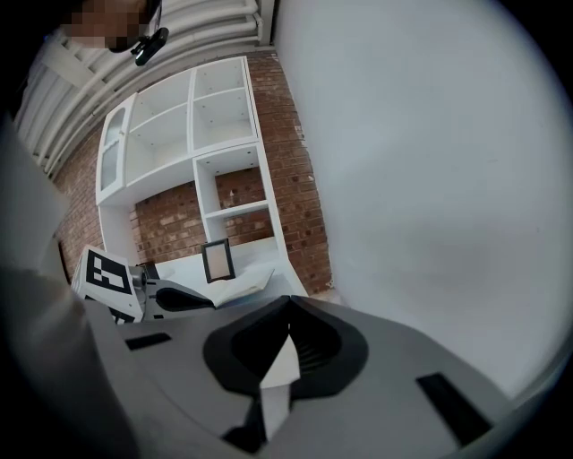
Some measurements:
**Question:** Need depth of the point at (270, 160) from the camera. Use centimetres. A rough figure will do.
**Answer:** 78 centimetres

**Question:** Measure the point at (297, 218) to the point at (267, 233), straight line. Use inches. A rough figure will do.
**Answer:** 8 inches

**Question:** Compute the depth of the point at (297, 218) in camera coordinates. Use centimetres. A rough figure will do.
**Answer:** 84 centimetres

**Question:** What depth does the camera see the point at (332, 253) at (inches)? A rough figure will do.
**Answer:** 33 inches

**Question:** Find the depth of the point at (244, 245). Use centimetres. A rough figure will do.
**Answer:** 74 centimetres

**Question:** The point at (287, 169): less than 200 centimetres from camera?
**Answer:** Yep

